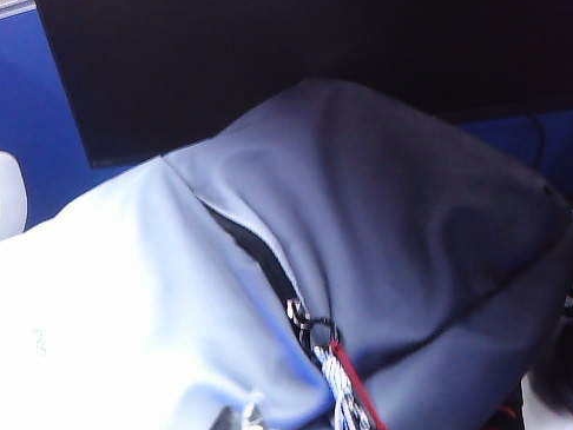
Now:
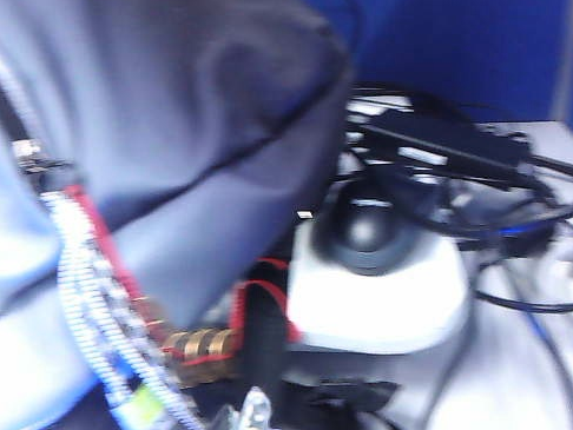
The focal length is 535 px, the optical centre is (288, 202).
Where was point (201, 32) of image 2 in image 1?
[424, 195]
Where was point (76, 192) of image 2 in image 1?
[334, 347]
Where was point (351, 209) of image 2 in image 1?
out of view
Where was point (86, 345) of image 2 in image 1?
out of view
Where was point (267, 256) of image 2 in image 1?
[501, 404]
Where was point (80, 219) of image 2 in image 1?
[340, 372]
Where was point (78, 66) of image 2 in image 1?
[325, 232]
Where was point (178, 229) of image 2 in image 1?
[422, 381]
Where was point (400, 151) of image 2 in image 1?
out of view
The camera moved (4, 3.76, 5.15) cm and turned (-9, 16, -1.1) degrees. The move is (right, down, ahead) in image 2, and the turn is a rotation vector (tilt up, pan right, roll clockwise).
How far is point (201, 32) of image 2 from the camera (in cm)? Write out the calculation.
In image 1: (424, 195)
Lens distortion: small
Without the rotation = (424, 195) rotated by (9, -16, 1.1) degrees = (273, 112)
Disparity in y = 112 - 32 = 80 px
Pixels from centre = 112 - 202 = -90 px
Depth = (focal length * move down - pixels from centre * move ahead) / disparity = (535 * 3.76 - (-90) * 5.15) / 80 = (2011.6 - (-463.5)) / 80 = 2475.1 / 80 = 30.9 cm
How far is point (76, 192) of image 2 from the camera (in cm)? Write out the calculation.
In image 1: (334, 347)
Lens distortion: small
Without the rotation = (334, 347) rotated by (9, -16, 1.1) degrees = (182, 260)
Disparity in x = 182 - 76 = 106 px
Pixels from centre = 182 - 288 = -106 px
Depth = (focal length * move right - pixels from centre * move ahead) / disparity = (535 * 4 - (-106) * 5.15) / 106 = (2140 - (-545.9)) / 106 = 2685.9 / 106 = 25.3 cm
